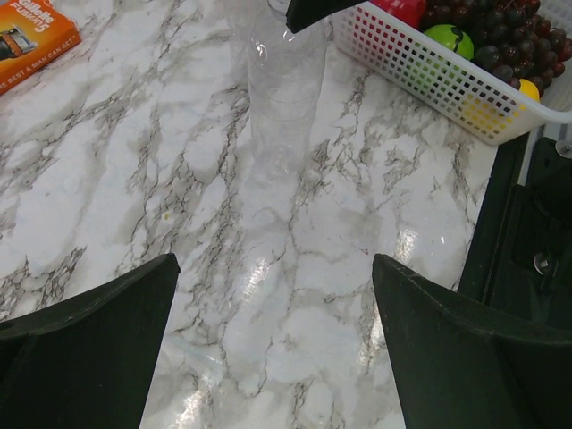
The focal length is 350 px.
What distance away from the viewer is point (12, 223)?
1.215ft

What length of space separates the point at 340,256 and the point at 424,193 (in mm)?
139

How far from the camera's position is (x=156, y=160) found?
0.417 m

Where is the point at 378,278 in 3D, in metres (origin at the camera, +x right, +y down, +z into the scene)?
(0.037, 0.024, 0.143)

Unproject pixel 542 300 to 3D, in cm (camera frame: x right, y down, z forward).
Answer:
(28.4, 9.1, 38.6)

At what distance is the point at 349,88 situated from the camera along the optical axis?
0.489 metres

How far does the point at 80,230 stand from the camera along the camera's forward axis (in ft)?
1.227

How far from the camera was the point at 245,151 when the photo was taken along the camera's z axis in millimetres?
432

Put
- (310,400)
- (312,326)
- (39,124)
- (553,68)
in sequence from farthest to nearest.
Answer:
(553,68) → (39,124) → (312,326) → (310,400)

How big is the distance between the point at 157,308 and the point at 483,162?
1.510 ft

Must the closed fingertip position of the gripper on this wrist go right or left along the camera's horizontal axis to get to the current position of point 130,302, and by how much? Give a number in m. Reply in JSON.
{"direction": "left", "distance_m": 0.042}

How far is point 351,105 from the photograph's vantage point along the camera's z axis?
476 millimetres

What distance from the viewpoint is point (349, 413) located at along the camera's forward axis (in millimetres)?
325

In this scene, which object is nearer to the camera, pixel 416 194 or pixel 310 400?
pixel 310 400

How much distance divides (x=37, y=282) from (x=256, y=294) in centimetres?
22.0

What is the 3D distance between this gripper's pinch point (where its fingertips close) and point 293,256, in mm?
235

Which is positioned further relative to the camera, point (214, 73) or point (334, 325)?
point (214, 73)

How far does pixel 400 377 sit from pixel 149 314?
8.8cm

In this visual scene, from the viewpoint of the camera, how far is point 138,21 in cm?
50.8

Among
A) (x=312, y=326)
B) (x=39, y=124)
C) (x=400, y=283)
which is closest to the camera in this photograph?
(x=400, y=283)

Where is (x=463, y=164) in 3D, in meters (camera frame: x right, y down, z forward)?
(0.228, -0.070, 0.453)

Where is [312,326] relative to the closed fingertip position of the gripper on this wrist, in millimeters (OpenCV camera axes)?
(31, 91, 205)

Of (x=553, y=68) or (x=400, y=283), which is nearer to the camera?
(x=400, y=283)

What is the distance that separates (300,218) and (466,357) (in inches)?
13.06

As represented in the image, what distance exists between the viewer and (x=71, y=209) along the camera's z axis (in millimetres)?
382

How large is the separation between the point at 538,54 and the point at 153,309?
1.808ft

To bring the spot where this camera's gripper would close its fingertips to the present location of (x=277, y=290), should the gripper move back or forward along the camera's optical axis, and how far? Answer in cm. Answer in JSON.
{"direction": "forward", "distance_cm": 21.7}
